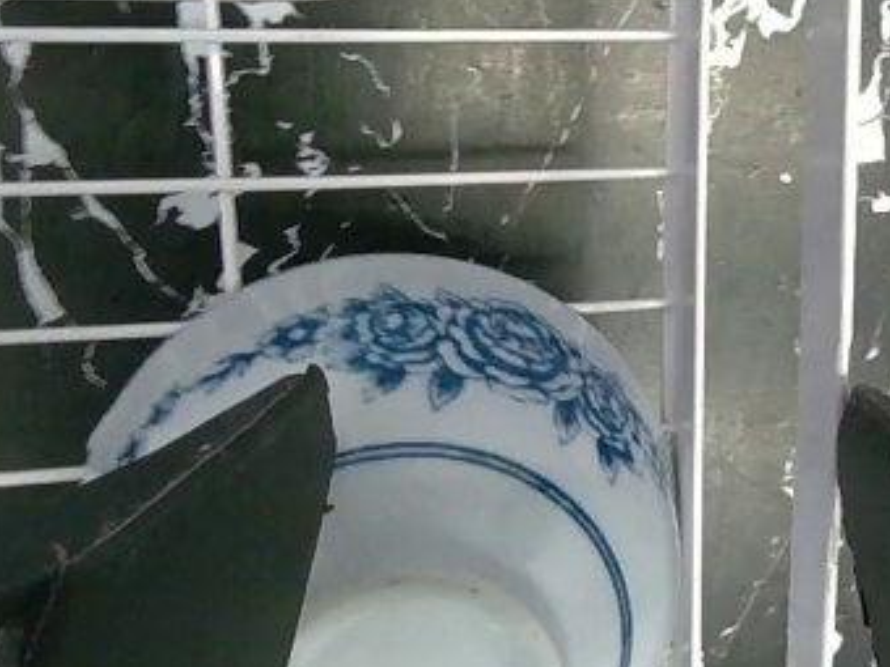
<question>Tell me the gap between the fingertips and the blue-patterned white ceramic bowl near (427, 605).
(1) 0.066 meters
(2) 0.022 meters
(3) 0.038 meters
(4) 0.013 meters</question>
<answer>3</answer>
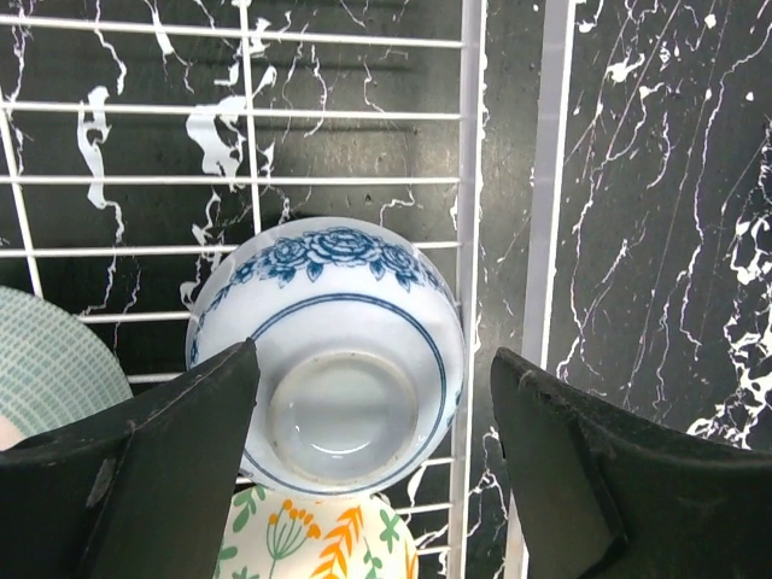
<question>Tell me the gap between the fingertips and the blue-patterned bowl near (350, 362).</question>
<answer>0.008 meters</answer>
